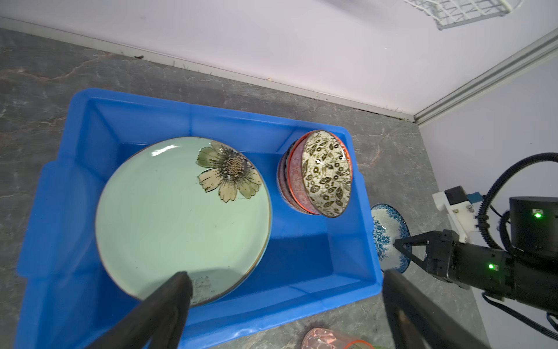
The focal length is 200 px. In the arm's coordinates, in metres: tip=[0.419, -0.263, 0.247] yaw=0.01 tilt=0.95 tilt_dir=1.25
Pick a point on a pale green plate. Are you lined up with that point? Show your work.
Pale green plate: pixel (181, 217)
Spot straight below the gripper: (220, 271)
Gap right in the image ≈ -0.056 m
Gap up in the image ≈ 0.061 m
Image right, in the arm's axes = (cos(yaw), sin(yaw)) = (cos(0.01), sin(0.01)) = (1.000, 0.010)
Image up, in the arm's axes = (-sin(yaw), cos(yaw)) = (-0.010, 1.000)
Move = gap right × image right + gap up × image up = -0.056 × (1.000, 0.010) + 0.061 × (-0.010, 1.000) = (-0.057, 0.060) m
New position = tip + move = (0.419, -0.263) + (-0.057, 0.060) = (0.362, -0.203) m
Length of the move = √((-0.057)² + 0.060²) = 0.083 m
Lined up (within 0.02 m)? 0.083 ≥ 0.02, so no
